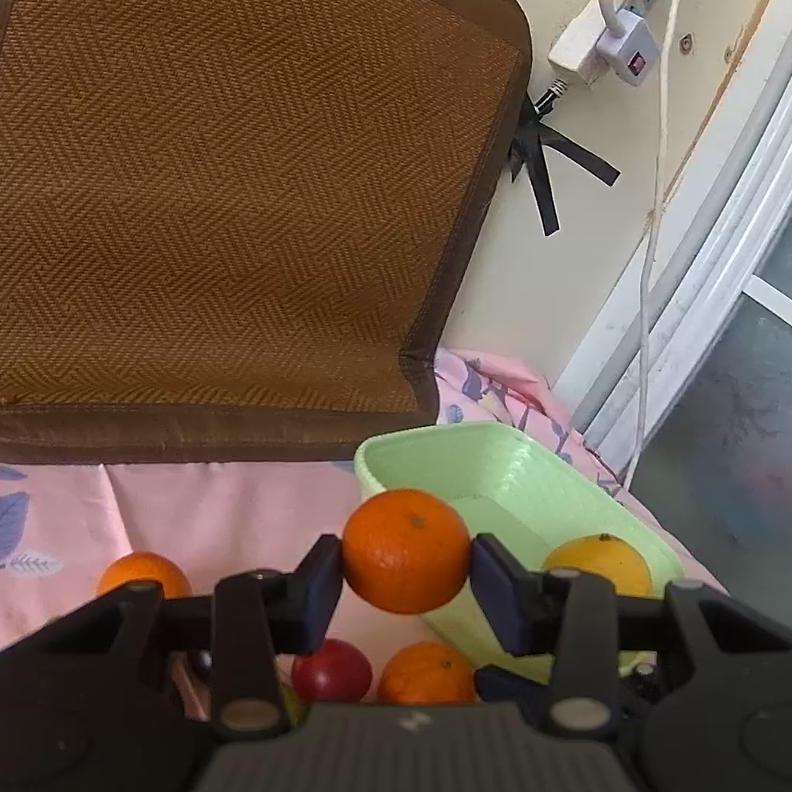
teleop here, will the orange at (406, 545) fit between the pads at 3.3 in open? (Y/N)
Y.
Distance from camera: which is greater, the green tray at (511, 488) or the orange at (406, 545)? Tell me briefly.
That's the green tray.
